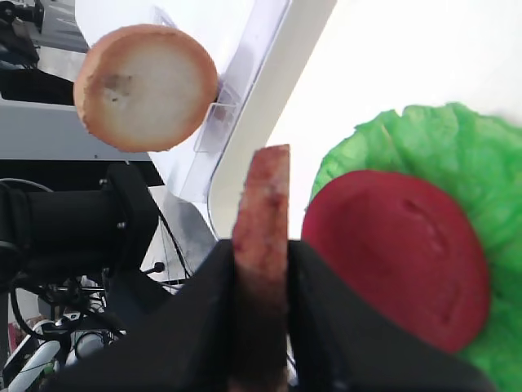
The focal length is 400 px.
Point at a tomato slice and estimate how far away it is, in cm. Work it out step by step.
Location: (390, 233)
Edges: (328, 184), (487, 312)
Size in the image = sqrt((487 - 328)^2 + (312 - 184)^2) = 204 px
Physical size ≈ 7.8 cm
Depth = focal length * physical size / size in the image = 400 * 7.8 / 204 = 15.3 cm
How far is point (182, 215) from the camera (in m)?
2.315
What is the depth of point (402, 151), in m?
0.165
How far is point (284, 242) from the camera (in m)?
0.097
